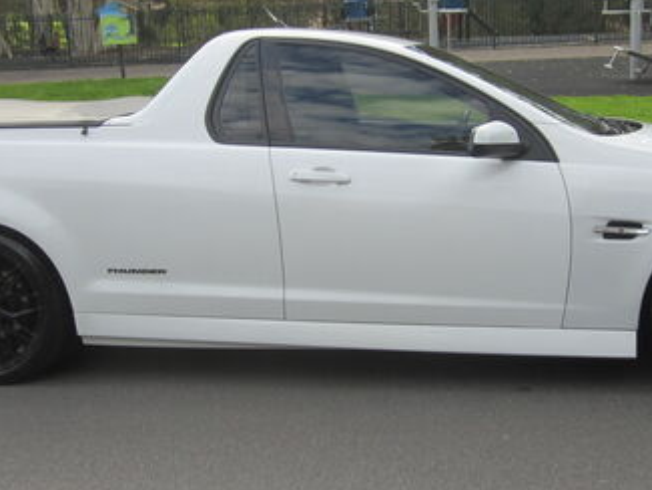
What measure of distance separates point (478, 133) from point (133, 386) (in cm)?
197

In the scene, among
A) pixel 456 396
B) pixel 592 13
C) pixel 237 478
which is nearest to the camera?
pixel 237 478

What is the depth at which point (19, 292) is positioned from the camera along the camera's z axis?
5.14 m

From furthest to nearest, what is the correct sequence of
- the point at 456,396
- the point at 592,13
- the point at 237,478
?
the point at 592,13 > the point at 456,396 > the point at 237,478

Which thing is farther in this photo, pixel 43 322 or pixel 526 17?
pixel 526 17

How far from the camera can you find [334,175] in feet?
15.8

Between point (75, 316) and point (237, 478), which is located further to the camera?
point (75, 316)

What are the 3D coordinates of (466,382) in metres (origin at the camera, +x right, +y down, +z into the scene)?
(0.64, 0.63, 5.06)

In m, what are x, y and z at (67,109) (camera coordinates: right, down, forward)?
(-1.30, -0.68, 5.61)

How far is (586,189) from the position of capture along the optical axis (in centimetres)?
466

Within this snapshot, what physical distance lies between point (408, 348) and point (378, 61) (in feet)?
4.26

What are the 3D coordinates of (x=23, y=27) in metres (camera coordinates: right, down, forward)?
(-8.60, -6.19, 31.77)

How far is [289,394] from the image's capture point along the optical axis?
16.4 feet

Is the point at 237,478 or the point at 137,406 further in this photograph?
the point at 137,406

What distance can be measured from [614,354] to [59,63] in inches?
971

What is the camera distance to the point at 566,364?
5239 mm

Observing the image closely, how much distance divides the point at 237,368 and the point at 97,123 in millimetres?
1341

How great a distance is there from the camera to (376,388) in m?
5.03

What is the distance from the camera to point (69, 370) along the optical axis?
5.41 metres

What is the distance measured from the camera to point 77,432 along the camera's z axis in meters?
4.61

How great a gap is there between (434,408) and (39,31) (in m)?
29.3

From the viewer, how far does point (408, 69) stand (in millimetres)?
4975

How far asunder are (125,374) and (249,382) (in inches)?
24.6
